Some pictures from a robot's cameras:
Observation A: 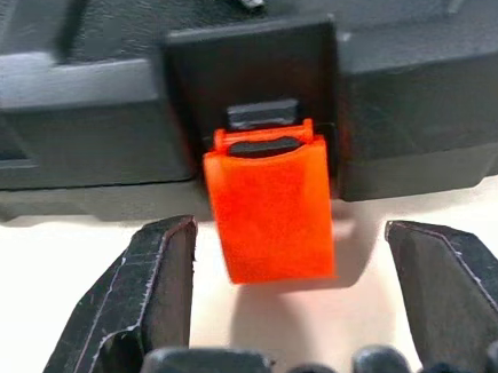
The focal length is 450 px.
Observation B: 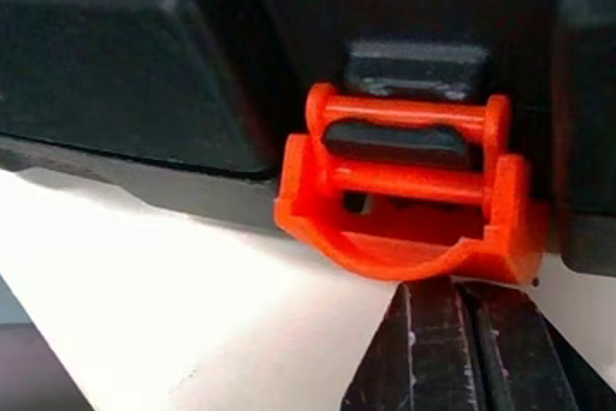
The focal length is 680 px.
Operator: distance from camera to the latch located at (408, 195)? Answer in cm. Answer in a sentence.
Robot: I'd say 7.5 cm.
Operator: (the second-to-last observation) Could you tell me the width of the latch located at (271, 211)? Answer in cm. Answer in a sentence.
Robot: I'd say 2.6 cm.
